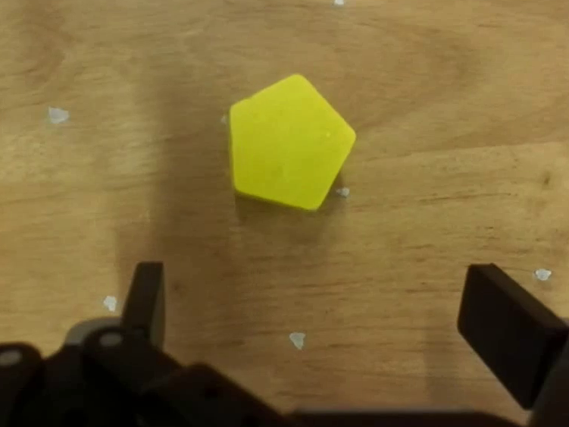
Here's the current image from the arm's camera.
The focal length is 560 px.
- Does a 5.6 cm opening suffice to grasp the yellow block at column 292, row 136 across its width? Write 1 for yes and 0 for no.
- 1
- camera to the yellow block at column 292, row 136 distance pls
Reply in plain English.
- The depth of the yellow block at column 292, row 136 is 17.9 cm.
